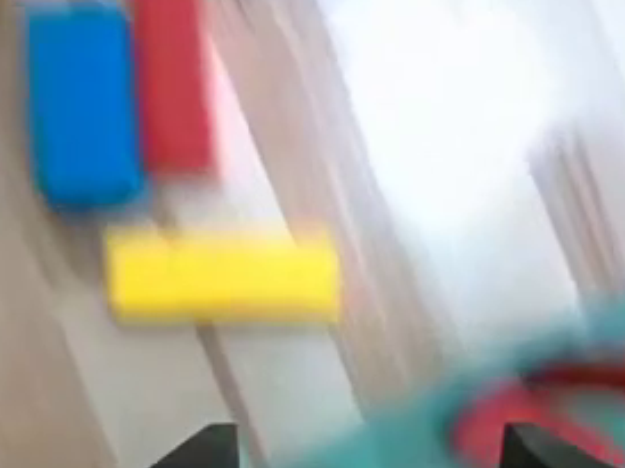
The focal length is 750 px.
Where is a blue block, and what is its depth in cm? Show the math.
Location: (80, 49)
Edges: (30, 112), (133, 102)
Apparent span = √((133 − 30)² + (112 − 102)²) = 103 px
Physical span ≈ 3.1 cm
Distance from the camera = focal length × physical span / apparent span = 750 × 3.1 / 103 = 22.6 cm
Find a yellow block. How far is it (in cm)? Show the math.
Location: (181, 277)
Edges: (108, 276), (338, 276)
Apparent span = 338 − 108 = 230 px
Physical span ≈ 7.6 cm
Distance from the camera = focal length × physical span / apparent span = 750 × 7.6 / 230 = 24.8 cm
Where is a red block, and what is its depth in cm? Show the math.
Location: (176, 108)
Edges: (134, 64), (207, 57)
Apparent span = √((207 − 134)² + (64 − 57)²) = 73 px
Physical span ≈ 2.4 cm
Distance from the camera = focal length × physical span / apparent span = 750 × 2.4 / 73 = 24.7 cm
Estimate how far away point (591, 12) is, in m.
0.267
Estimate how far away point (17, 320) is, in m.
0.257
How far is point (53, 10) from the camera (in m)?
0.229
